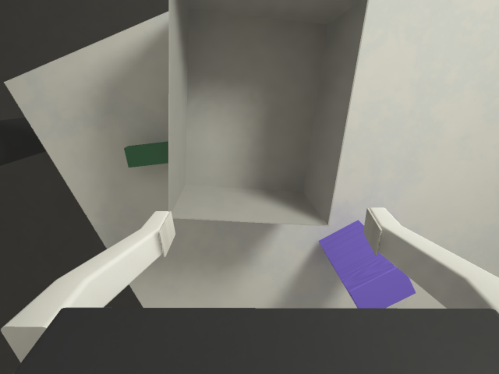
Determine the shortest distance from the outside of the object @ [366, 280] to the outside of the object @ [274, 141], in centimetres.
10
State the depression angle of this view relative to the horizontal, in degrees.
72
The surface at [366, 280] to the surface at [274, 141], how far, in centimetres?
27
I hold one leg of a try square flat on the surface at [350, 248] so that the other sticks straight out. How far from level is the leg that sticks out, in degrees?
0
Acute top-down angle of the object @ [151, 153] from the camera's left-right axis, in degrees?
6
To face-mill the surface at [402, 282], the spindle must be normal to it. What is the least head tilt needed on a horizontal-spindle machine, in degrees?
90
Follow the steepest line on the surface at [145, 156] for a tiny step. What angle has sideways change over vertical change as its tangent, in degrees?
90
